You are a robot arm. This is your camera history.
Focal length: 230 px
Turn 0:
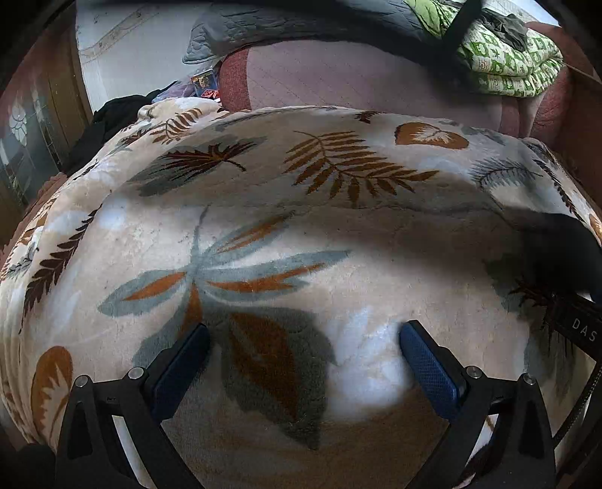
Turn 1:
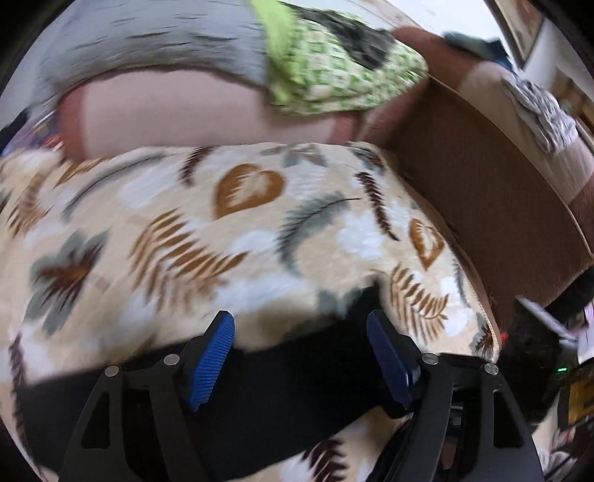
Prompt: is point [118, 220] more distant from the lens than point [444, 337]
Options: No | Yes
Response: No

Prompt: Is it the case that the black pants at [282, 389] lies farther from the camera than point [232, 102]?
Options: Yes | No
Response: No

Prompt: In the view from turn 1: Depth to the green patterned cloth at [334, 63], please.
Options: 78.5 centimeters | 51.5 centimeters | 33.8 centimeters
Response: 33.8 centimeters

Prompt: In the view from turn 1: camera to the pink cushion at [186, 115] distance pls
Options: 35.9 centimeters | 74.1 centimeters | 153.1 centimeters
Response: 35.9 centimeters

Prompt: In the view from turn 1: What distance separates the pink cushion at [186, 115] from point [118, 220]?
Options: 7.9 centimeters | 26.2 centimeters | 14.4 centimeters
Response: 26.2 centimeters

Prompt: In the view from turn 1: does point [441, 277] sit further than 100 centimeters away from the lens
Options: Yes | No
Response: No

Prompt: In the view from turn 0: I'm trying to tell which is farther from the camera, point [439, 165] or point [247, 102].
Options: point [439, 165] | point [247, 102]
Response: point [247, 102]

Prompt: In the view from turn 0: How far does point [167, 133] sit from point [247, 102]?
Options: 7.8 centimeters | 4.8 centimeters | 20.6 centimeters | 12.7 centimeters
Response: 20.6 centimeters

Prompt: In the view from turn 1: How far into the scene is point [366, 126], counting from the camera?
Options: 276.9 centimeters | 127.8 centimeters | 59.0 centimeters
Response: 59.0 centimeters

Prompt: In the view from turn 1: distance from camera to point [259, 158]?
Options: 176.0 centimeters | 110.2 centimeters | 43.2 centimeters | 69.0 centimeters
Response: 43.2 centimeters

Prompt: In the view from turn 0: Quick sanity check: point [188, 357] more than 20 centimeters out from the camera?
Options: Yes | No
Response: No

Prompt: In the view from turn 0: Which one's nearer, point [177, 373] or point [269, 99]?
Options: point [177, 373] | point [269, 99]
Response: point [177, 373]

